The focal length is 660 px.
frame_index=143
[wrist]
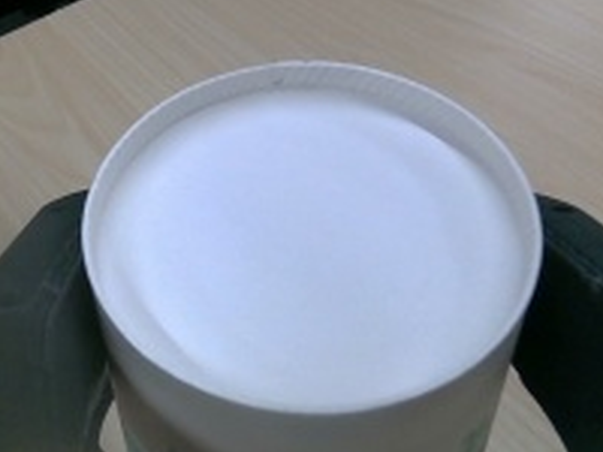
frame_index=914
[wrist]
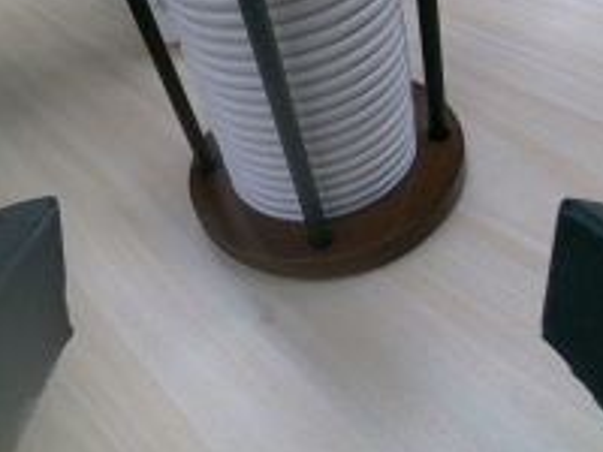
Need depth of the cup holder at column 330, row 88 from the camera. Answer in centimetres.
Roughly 19.3 centimetres from the viewpoint.
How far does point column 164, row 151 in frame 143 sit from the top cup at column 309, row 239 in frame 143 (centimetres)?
Roughly 2.4 centimetres in a straight line.
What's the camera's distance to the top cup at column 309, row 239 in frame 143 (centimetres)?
I'd estimate 8.1 centimetres.
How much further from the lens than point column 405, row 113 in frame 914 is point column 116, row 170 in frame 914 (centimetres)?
6.6 centimetres more distance.
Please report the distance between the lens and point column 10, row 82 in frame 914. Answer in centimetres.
Maybe 36.1 centimetres.
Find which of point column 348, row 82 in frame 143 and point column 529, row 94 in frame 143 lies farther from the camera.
Point column 529, row 94 in frame 143 sits farther back.
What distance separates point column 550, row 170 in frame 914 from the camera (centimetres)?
Approximately 24.2 centimetres.
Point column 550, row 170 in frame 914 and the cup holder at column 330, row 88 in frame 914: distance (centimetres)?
Roughly 9.6 centimetres.
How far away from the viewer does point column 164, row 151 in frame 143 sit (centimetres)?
It's roughly 8.8 centimetres from the lens.
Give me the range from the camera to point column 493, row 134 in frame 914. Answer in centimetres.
Point column 493, row 134 in frame 914 sits about 26.0 centimetres away.
